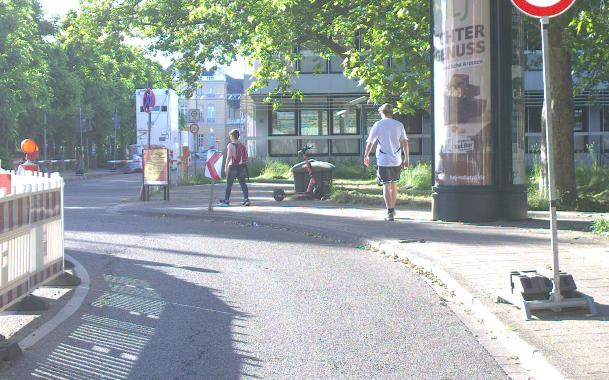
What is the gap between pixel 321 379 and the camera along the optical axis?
8604 mm

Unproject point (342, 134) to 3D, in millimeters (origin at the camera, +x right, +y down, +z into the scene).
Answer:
(1675, -2443, 60375)

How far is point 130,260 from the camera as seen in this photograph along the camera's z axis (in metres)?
17.0

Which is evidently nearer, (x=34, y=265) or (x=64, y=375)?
(x=64, y=375)

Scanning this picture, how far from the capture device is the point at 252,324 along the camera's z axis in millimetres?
11150

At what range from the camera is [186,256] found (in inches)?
687

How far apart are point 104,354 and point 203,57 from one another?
39740 mm

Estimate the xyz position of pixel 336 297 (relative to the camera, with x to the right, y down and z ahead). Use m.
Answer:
(0.30, 1.02, 12.96)

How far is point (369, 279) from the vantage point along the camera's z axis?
14397 mm

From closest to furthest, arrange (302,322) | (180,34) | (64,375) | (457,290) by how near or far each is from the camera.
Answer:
1. (64,375)
2. (302,322)
3. (457,290)
4. (180,34)

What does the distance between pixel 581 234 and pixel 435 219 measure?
12.8 feet

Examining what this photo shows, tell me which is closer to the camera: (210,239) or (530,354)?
(530,354)

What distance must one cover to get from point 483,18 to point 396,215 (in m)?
3.52

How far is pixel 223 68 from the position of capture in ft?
155

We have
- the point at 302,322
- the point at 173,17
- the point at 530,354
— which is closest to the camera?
the point at 530,354

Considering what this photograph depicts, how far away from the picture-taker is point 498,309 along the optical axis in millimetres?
11175

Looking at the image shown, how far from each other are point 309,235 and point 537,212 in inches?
199

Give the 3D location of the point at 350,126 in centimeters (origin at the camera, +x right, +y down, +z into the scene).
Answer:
(208, -286, 6129)

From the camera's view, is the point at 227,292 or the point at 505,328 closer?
the point at 505,328

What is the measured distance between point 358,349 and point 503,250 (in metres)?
6.63

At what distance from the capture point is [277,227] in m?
22.4

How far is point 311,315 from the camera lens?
37.9 feet

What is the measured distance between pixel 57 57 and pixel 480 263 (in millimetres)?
63113
